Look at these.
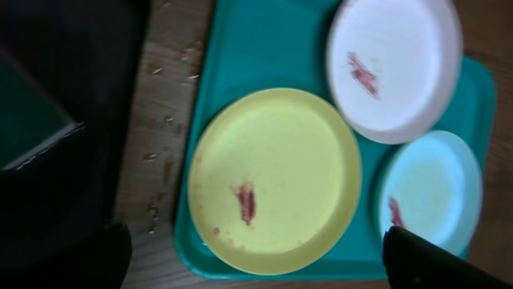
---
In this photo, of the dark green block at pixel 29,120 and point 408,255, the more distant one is the dark green block at pixel 29,120.
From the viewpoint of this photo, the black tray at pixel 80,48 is 20.7 centimeters away.
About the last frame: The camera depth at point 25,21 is 19.4 centimeters.
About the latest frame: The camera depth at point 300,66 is 27.6 centimeters.
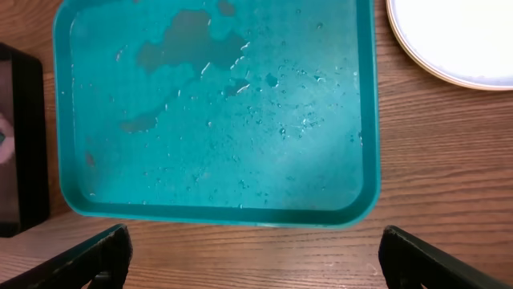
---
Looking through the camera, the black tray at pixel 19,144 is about 35.3 centimeters away.
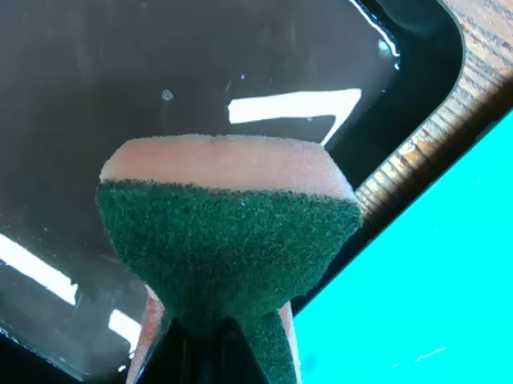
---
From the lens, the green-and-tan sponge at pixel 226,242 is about 8.1 centimeters away.
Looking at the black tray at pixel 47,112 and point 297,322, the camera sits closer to the black tray at pixel 47,112.
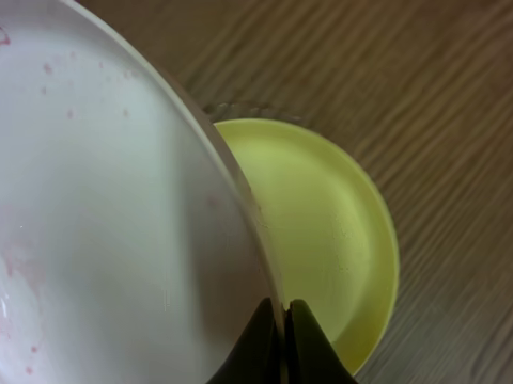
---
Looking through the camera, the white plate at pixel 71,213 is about 13.2 centimeters away.
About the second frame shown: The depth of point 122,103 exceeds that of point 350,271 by 7.1 centimeters.
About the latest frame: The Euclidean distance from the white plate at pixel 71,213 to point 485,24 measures 29.7 centimeters.
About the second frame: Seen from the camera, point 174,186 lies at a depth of 32.8 centimeters.
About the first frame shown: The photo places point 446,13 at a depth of 29.3 centimeters.
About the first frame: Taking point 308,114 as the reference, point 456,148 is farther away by 7.7 centimeters.
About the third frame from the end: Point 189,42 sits 32.0 centimeters from the camera.
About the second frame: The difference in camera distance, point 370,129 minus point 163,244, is -8.1 centimeters.
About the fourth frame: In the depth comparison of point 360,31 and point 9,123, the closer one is point 9,123.
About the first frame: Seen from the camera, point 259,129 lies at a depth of 26.1 centimeters.
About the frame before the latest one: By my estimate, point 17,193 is 20.1 centimeters from the camera.
